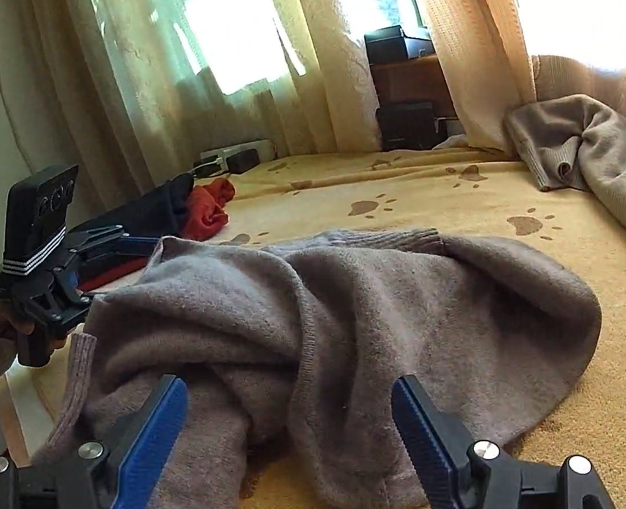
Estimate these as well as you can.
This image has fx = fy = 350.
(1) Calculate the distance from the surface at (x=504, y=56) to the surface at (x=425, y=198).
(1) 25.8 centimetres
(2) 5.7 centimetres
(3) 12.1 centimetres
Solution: 1
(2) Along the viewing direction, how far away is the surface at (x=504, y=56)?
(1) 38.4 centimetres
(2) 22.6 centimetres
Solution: 1
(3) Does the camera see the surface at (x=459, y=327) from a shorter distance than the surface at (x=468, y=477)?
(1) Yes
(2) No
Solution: 2
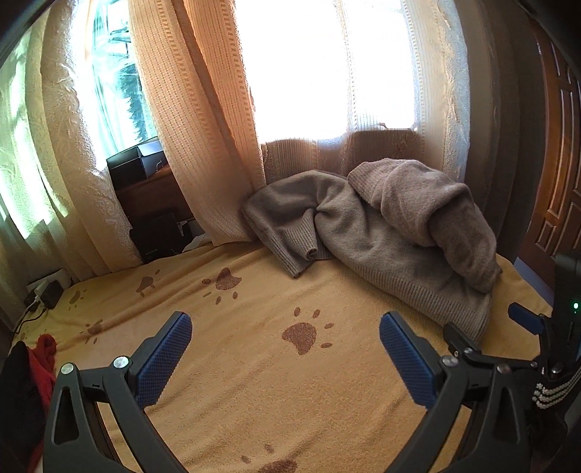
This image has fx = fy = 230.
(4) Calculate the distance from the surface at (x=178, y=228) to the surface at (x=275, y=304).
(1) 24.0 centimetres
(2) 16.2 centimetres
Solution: 1
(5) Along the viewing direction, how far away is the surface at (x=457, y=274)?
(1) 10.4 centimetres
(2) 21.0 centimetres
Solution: 2
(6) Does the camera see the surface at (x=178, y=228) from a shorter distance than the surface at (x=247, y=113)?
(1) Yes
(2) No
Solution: 2
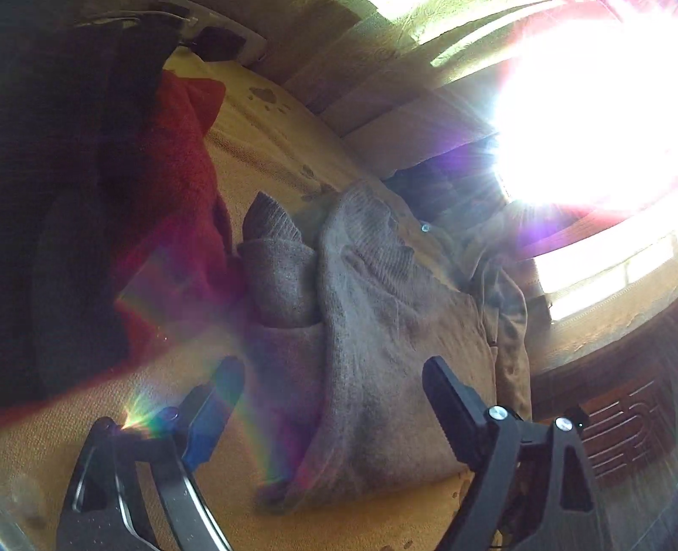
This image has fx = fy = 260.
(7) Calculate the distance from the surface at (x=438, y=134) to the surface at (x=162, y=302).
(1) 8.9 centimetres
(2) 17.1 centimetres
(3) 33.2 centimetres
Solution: 3
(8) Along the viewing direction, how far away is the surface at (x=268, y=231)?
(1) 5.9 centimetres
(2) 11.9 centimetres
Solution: 2
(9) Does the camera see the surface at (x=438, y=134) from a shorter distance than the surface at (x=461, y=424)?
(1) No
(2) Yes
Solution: 1
